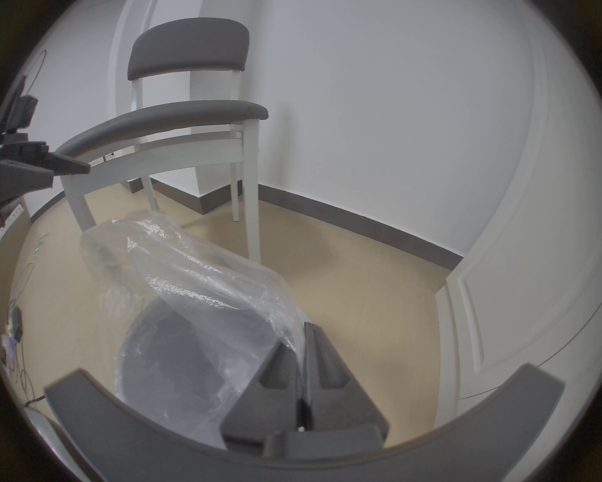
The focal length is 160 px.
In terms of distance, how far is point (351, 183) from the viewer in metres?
0.64

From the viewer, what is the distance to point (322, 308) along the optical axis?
0.43m

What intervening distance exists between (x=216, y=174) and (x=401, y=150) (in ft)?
2.63

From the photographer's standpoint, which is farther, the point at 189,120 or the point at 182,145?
the point at 182,145

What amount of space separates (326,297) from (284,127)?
696 millimetres

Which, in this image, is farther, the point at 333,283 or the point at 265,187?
the point at 265,187

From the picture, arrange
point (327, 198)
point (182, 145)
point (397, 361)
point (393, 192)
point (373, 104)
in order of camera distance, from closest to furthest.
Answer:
point (182, 145) < point (397, 361) < point (373, 104) < point (393, 192) < point (327, 198)

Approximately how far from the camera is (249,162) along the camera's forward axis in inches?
9.66

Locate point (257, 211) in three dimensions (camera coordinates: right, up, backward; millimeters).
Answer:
(-88, 61, -312)

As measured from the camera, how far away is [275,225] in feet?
2.35

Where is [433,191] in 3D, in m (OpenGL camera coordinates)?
(0.505, 0.192, -0.502)

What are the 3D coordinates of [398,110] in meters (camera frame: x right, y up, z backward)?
(0.331, 0.450, -0.410)

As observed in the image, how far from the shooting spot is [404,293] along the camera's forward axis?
1.632 feet

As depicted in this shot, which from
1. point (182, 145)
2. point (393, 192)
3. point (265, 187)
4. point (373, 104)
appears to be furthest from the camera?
point (265, 187)

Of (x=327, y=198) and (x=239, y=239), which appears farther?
(x=327, y=198)

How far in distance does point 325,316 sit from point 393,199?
0.52m

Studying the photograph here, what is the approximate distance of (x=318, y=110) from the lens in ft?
1.71

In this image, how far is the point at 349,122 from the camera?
0.51 m

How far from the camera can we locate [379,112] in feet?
1.45

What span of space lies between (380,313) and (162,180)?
1.27m

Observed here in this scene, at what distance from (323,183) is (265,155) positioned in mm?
319

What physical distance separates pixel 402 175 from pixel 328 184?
30.7 cm

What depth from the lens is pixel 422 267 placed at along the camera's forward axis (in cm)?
61.3
